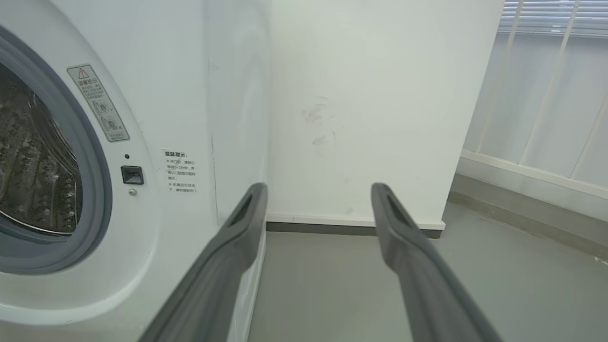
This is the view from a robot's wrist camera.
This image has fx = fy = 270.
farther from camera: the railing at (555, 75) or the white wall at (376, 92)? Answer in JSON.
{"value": "railing"}
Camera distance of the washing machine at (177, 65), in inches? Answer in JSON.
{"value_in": 10.0}
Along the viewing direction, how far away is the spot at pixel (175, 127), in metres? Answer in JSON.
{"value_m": 0.276}
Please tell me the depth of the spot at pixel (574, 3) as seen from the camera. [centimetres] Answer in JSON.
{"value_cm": 100.6}
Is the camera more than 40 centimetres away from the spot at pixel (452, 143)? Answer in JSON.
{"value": true}
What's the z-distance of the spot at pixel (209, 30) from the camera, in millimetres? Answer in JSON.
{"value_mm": 250}
